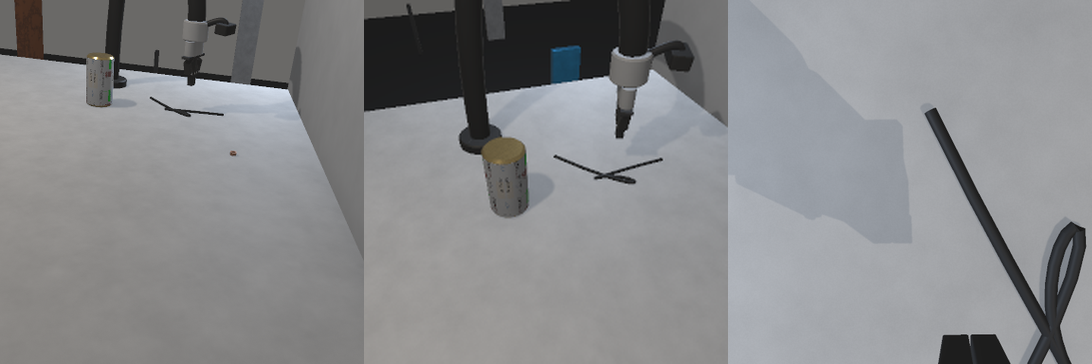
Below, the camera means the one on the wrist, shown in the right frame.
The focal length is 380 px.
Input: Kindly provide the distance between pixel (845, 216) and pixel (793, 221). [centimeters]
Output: About 2.8 centimetres.
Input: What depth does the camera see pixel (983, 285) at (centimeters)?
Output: About 19.9 centimetres.
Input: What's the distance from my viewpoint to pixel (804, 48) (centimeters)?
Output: About 19.9 centimetres.
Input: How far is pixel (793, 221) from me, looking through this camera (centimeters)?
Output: About 20.6 centimetres.
